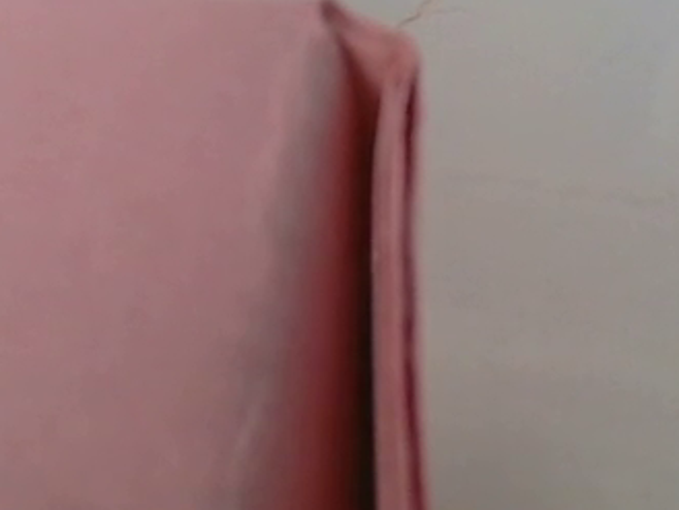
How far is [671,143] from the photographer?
0.148 m

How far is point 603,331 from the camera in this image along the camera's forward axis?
14.1 cm

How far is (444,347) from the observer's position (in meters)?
0.144

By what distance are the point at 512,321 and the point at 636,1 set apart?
6.7cm

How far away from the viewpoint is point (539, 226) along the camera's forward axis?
0.148 m

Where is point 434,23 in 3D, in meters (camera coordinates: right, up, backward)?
(0.019, 0.044, -0.162)

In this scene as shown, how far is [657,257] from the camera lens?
0.143 metres

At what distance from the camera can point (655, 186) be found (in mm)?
147

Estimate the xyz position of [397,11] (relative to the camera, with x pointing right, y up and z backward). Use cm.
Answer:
(1.2, 4.7, -16.4)

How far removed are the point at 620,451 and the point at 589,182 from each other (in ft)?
0.160

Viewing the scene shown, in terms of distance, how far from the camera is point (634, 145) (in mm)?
149

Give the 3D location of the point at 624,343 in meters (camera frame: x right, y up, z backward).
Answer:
(0.050, -0.016, -0.140)

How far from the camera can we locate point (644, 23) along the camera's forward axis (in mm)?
156

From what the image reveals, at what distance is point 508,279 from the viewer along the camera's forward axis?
0.478 ft
